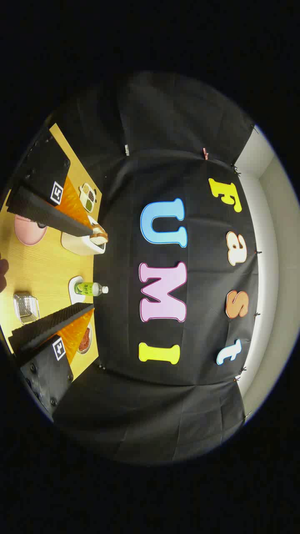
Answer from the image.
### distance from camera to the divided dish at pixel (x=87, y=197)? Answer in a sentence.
The distance between the camera and the divided dish at pixel (x=87, y=197) comes out to 0.662 metres.

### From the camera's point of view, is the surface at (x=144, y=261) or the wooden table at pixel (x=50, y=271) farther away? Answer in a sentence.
Between the wooden table at pixel (x=50, y=271) and the surface at (x=144, y=261), the one lying at greater depth is the surface at (x=144, y=261).

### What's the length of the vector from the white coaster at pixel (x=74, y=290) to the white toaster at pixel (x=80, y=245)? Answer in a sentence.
Going straight from the white coaster at pixel (x=74, y=290) to the white toaster at pixel (x=80, y=245) covers 0.222 metres.

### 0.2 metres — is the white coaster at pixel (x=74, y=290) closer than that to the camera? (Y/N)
N

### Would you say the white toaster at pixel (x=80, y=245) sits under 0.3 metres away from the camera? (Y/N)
N

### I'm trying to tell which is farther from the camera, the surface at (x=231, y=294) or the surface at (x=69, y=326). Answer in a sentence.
Checking the surface at (x=231, y=294) against the surface at (x=69, y=326), the farther from the camera turns out to be the surface at (x=231, y=294).

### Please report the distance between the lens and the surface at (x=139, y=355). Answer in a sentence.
The depth of the surface at (x=139, y=355) is 0.762 metres.

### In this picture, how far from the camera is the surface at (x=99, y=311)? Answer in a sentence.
The range from the camera to the surface at (x=99, y=311) is 0.811 metres.

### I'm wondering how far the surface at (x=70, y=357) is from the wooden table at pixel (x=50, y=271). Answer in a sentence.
Going straight from the wooden table at pixel (x=50, y=271) to the surface at (x=70, y=357) covers 0.491 metres.

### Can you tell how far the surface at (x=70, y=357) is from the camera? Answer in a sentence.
From the viewpoint of this photo, the surface at (x=70, y=357) is 0.078 metres away.

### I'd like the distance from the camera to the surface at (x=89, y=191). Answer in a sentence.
Looking through the camera, the surface at (x=89, y=191) is about 0.675 metres away.

